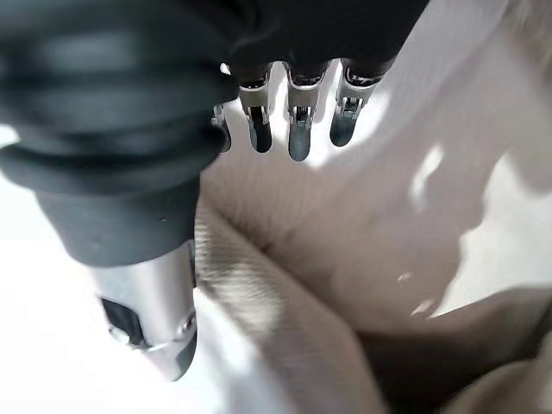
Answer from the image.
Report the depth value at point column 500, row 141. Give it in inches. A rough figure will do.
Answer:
~11 inches.
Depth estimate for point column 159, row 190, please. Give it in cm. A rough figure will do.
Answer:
~7 centimetres.
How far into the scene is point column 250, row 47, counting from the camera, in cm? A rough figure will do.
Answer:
~8 centimetres.
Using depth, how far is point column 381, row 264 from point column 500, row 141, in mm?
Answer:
~173 millimetres.
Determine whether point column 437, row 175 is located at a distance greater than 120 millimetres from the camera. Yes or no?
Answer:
Yes.
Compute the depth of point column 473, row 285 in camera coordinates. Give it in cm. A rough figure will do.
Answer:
~30 centimetres.
